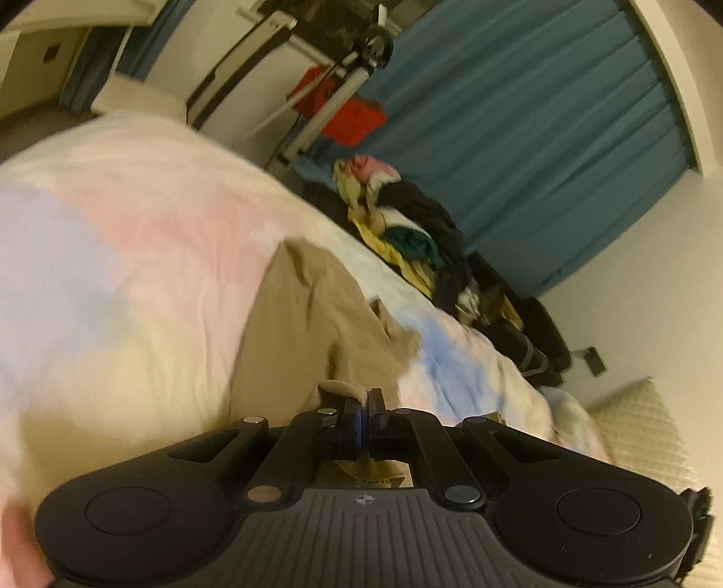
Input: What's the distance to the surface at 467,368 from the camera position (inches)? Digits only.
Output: 28.6
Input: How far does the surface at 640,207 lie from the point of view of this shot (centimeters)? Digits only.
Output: 158.8
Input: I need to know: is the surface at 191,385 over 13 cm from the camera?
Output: Yep.
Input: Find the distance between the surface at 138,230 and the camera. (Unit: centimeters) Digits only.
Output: 31.0
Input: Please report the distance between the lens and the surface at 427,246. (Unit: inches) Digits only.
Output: 54.2
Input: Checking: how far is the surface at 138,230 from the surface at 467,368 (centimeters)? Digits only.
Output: 67.7
